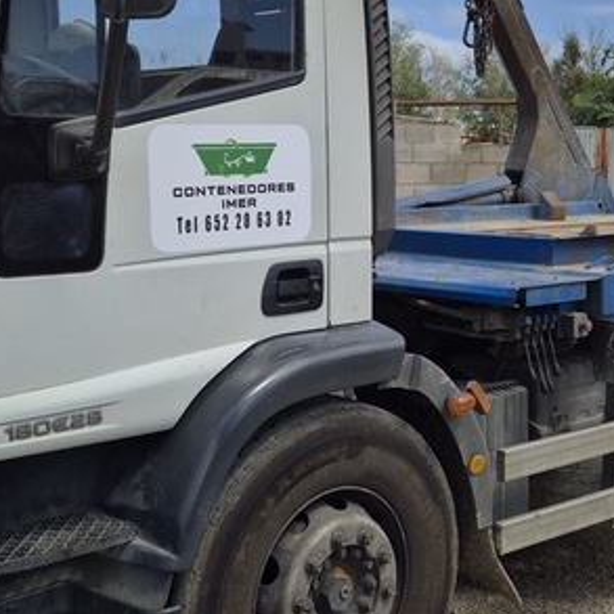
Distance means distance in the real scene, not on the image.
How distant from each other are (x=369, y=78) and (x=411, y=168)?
5.94 metres

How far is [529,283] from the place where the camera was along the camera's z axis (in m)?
3.86

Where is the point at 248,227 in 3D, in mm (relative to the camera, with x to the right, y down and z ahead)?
(-156, -213, 3138)

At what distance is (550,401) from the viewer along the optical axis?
13.8 feet

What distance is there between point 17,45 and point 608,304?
230 centimetres

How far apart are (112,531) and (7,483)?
279 millimetres

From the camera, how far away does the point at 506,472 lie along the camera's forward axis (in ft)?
12.6

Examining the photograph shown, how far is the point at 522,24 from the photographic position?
20.1ft

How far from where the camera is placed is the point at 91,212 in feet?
9.30

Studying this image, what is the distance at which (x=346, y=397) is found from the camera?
341 centimetres

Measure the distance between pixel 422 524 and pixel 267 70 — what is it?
1411 millimetres

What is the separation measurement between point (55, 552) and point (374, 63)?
163 centimetres

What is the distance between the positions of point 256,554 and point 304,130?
115 centimetres

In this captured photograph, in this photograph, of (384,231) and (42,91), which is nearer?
(42,91)

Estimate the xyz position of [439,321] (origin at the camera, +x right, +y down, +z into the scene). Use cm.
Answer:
(48, 5, 426)

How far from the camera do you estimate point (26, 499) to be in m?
2.94

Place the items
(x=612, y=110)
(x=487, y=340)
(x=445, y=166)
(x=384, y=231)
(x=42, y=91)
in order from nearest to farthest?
1. (x=42, y=91)
2. (x=384, y=231)
3. (x=487, y=340)
4. (x=445, y=166)
5. (x=612, y=110)

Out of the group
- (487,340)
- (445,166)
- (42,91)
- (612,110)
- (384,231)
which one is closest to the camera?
(42,91)

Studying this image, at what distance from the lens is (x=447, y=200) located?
6.11 metres

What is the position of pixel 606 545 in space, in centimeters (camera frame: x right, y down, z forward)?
(134, 106, 525)

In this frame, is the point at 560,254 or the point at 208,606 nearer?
the point at 208,606

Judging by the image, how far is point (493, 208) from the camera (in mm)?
5786

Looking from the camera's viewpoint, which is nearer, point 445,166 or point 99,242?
point 99,242
